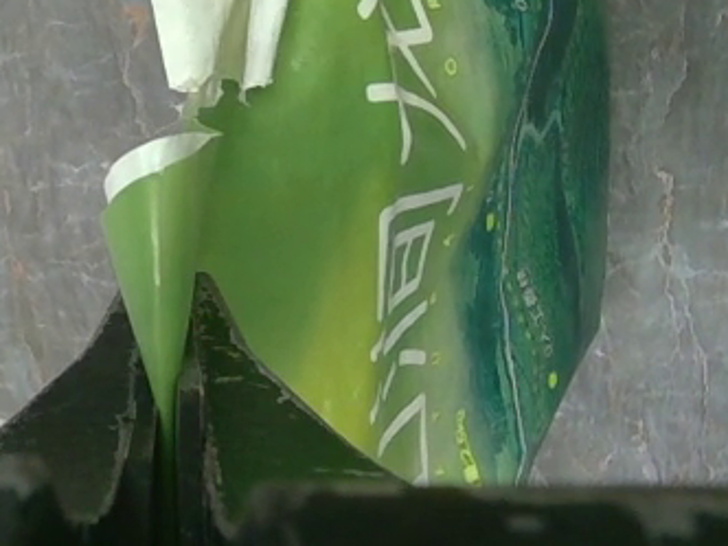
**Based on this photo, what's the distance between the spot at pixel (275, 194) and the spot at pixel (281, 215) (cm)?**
approx. 0.4 centimeters

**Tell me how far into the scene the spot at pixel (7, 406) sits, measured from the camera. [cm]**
approx. 58.2 centimeters

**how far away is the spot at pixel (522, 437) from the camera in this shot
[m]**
approx. 0.270 meters

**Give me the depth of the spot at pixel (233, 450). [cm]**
approx. 8.3 centimeters

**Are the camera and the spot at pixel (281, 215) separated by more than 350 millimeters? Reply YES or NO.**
NO

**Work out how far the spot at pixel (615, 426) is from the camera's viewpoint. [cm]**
approx. 40.1 centimeters

